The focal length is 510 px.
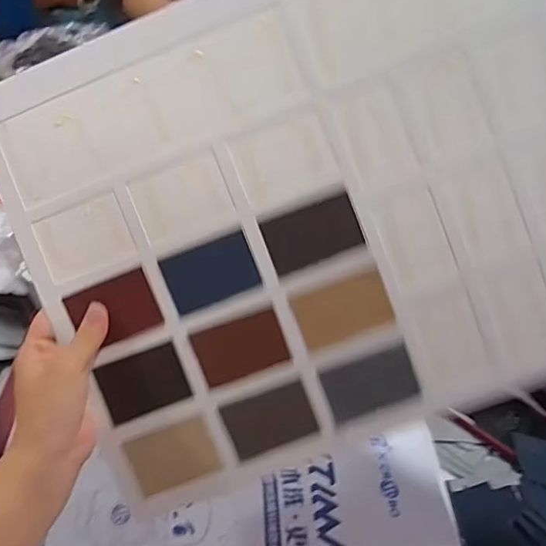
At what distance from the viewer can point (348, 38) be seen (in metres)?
0.368

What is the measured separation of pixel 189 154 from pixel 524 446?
0.476m

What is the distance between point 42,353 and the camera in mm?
355

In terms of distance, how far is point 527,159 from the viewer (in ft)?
1.236

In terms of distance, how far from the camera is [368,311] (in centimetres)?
38.0

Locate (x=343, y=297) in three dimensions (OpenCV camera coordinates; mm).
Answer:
(49, 18, 379)

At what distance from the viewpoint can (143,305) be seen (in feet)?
1.221

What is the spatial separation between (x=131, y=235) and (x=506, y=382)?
0.295 metres

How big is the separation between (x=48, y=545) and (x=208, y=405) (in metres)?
0.225

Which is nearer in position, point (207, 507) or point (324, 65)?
point (324, 65)

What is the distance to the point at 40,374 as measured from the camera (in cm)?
34.1

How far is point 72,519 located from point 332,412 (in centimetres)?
27.3

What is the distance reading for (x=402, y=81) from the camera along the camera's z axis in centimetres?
37.3

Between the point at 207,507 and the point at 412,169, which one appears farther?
the point at 207,507

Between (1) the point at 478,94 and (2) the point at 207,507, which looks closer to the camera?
(1) the point at 478,94

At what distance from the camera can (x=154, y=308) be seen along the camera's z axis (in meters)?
0.373

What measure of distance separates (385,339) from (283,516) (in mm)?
220

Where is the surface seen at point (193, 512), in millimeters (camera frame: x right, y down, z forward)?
(-79, 227, 479)

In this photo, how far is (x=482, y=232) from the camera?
14.96 inches

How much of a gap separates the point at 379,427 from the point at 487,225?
0.551ft

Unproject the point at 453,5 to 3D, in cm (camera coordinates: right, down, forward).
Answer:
(12.7, -19.3, 37.7)
